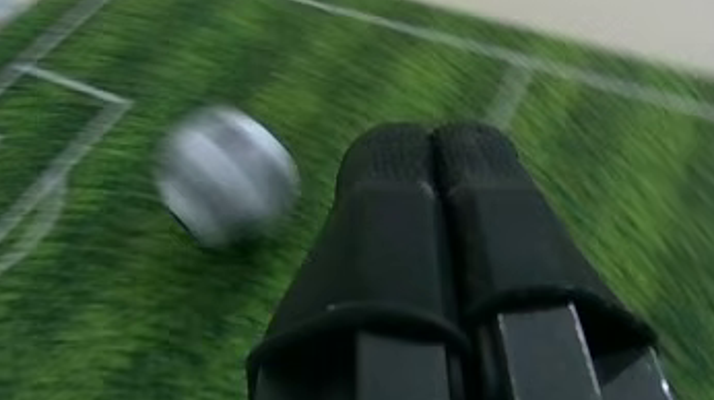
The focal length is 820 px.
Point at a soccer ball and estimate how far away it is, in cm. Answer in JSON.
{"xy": [228, 178], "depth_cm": 14.5}
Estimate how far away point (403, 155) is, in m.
0.09
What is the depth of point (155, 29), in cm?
20.5
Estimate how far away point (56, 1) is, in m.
0.21
